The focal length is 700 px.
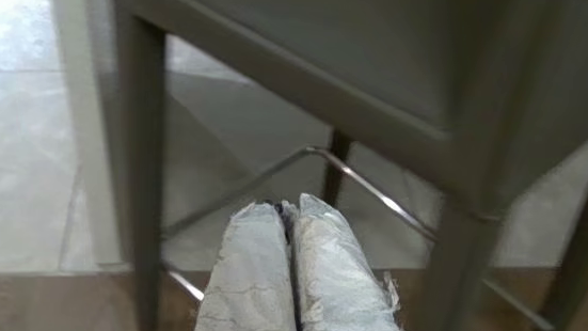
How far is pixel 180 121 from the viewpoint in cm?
138.5

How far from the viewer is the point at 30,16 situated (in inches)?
65.89

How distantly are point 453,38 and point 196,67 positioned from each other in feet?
3.497

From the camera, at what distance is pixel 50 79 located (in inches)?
58.02

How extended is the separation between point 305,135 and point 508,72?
38.82 inches

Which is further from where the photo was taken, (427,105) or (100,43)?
(100,43)

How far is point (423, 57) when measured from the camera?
0.520 meters

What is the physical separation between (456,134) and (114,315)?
2.300 ft

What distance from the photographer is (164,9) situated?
59.3cm

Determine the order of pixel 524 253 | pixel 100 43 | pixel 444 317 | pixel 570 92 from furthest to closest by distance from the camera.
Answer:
pixel 524 253
pixel 100 43
pixel 444 317
pixel 570 92

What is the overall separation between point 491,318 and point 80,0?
738 mm

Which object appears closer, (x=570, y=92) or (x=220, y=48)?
(x=570, y=92)

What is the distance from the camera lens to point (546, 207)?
4.172 feet

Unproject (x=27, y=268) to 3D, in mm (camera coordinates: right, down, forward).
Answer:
(-425, 162, 1053)

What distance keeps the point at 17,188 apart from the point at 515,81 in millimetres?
1005

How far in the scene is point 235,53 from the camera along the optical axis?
0.557 metres

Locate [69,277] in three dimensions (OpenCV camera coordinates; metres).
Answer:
(-0.353, 0.174, 1.047)

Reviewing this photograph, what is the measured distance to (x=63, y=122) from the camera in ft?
4.468

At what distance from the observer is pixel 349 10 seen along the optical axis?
56.5 cm

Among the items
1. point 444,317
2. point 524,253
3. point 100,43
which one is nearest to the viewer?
point 444,317

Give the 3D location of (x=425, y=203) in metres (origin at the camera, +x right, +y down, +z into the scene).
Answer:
(0.230, 0.071, 1.271)

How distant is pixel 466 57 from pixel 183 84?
3.387 ft
